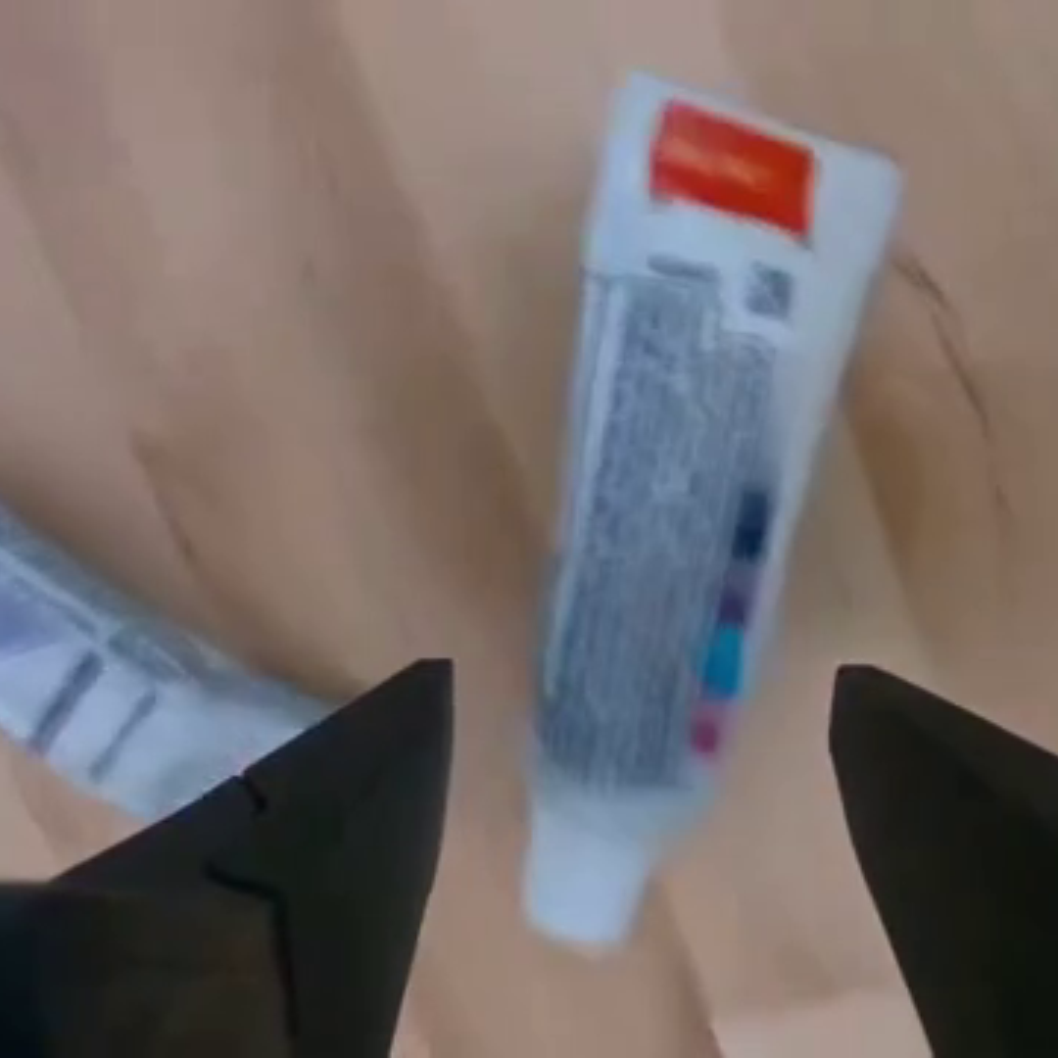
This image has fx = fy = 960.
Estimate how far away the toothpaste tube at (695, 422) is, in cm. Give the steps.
Real size ≈ 10.0 cm
Opposite edges: (580, 943), (763, 120)
Size in pixels = √((763 - 580)² + (943 - 120)²) = 843 px
Depth = focal length × real size / size in pixels = 960 × 10.0 / 843 = 11.4 cm
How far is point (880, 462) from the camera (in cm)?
11.9
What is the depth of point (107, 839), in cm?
15.3
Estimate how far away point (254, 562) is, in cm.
13.5
